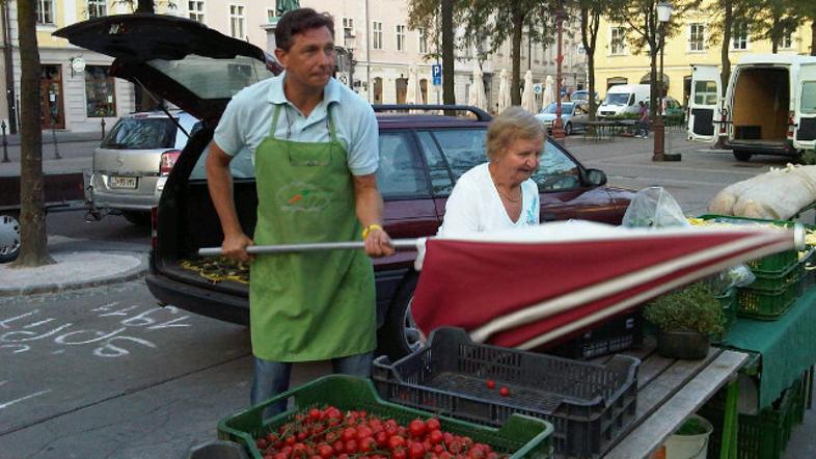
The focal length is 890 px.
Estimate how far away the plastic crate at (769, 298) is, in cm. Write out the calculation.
Edges: (737, 301), (801, 294)
Physical size ≈ 31.5 cm
Size in the image = √((801 − 737)² + (301 − 294)²) = 64 px
Distance from the camera = focal length × physical size / size in the image = 890 × 31.5 / 64 = 438.0 cm
